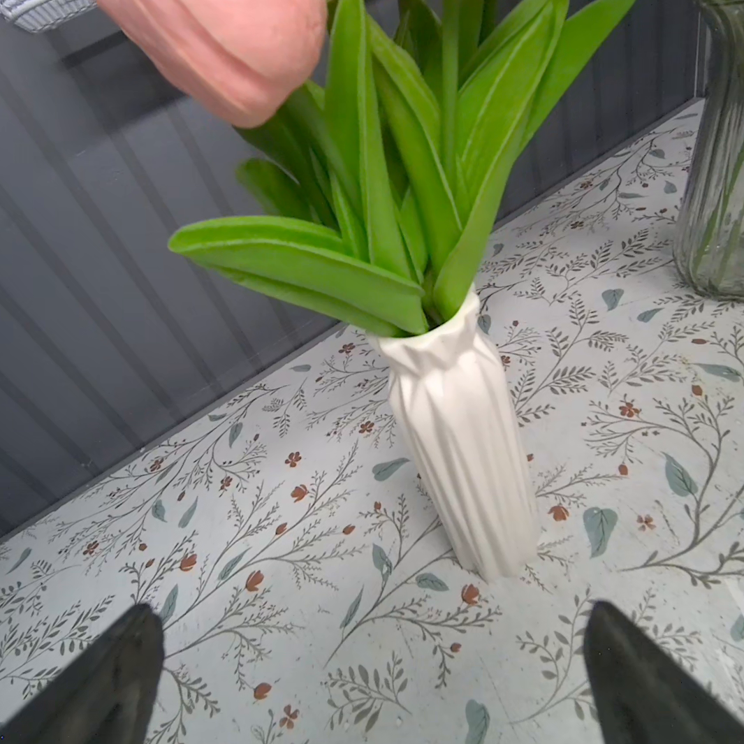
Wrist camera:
Moving a pointer rightward across the image, is the pink tulip at <221, 5> reached after the white ceramic vase at <449, 386>?
no
Imagine showing someone this image flipped left-to-right; which object would they see farther left, the pink tulip at <221, 5> or the white ceramic vase at <449, 386>?
the white ceramic vase
If someone said the pink tulip at <221, 5> is farther from the camera than the white ceramic vase at <449, 386>, would they be right or wrong?
wrong
